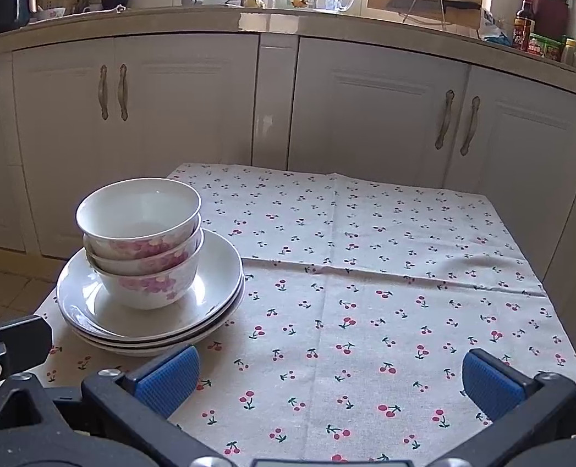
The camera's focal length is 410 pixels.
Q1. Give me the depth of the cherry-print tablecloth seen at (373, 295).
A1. Approximately 42.1 cm

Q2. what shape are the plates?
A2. They're round and shallow.

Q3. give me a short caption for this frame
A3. Stacked bowls and plates on a table

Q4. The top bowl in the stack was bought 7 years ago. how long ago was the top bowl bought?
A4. 7 years ago

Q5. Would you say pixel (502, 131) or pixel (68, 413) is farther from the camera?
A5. Pixel (502, 131)

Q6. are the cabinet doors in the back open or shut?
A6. shut

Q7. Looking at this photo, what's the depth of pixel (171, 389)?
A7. Approximately 11.1 cm

